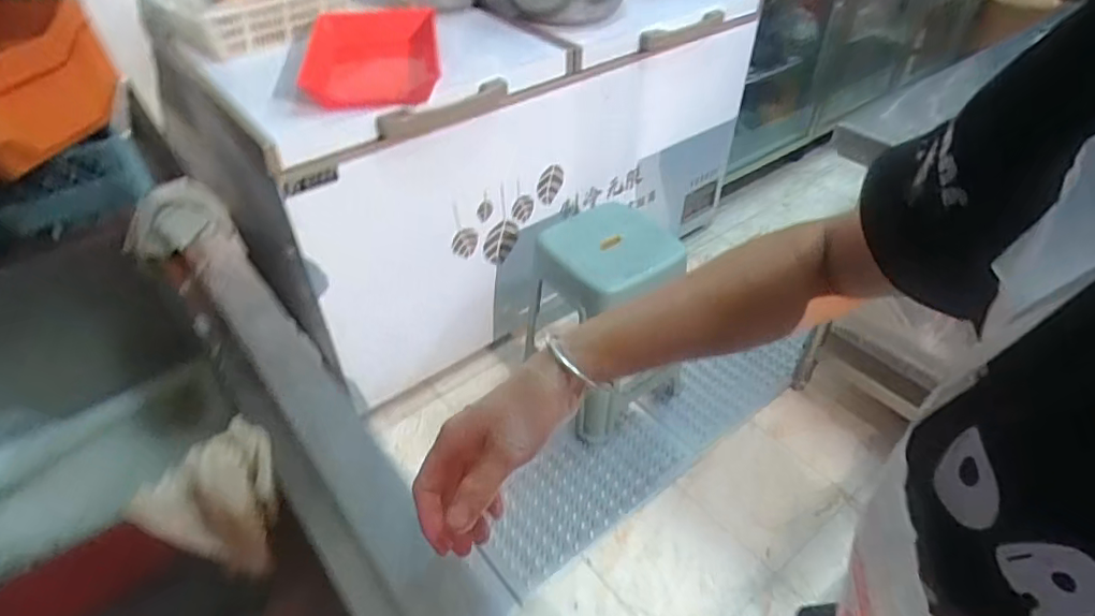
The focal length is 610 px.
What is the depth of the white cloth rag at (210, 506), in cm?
60.4
